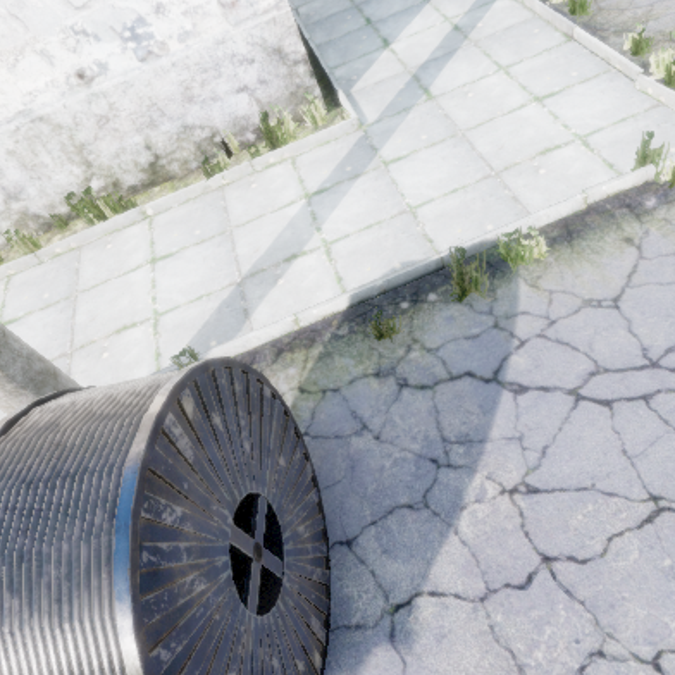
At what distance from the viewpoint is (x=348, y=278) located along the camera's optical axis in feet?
18.7

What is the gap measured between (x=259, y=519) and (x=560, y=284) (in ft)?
10.8

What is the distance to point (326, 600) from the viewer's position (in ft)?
11.7

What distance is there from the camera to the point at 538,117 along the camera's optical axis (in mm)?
6427

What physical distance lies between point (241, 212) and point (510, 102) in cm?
355

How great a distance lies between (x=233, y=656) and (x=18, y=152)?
7.22 metres

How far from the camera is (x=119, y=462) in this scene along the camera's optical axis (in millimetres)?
2229

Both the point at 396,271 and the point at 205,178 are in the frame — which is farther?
the point at 205,178

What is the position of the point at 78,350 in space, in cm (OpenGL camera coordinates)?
(-274, -18, -640)

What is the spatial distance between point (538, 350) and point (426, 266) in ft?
4.69

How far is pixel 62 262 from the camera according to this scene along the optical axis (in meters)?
7.72

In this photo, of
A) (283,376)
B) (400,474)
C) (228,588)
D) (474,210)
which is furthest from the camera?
(474,210)

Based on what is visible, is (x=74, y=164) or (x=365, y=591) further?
(x=74, y=164)

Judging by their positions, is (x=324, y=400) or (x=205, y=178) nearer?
(x=324, y=400)

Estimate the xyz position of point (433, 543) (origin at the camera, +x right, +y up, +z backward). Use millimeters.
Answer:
(672, -1430, -3634)

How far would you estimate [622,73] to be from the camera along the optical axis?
6459 millimetres

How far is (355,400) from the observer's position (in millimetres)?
4670

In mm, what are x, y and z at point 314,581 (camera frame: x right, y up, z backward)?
(-135, -1586, -3476)

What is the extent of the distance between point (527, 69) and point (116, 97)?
513 centimetres

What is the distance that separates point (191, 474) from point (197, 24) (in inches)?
248

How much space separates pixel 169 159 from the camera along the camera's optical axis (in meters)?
8.05

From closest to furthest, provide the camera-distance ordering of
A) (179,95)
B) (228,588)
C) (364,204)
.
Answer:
(228,588) < (364,204) < (179,95)

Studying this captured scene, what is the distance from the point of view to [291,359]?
5.24 metres
